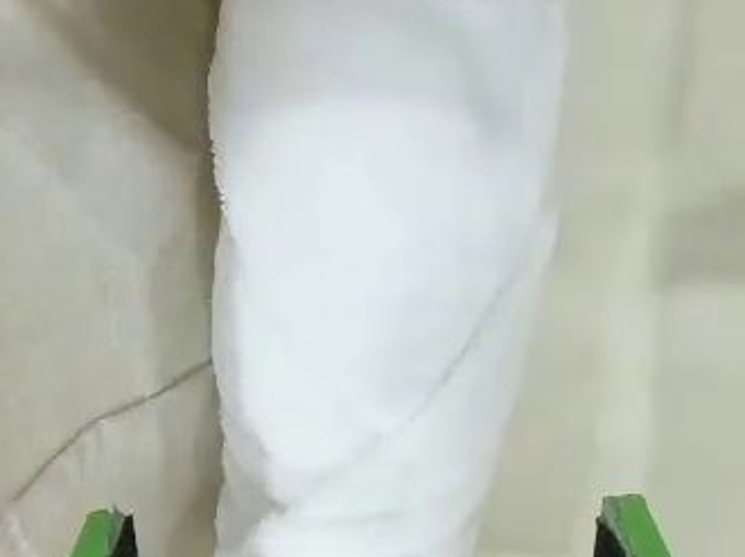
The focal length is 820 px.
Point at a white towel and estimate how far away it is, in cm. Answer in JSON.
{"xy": [380, 310], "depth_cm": 18.6}
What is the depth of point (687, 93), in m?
0.211
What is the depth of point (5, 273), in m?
0.180
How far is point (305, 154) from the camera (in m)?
0.173
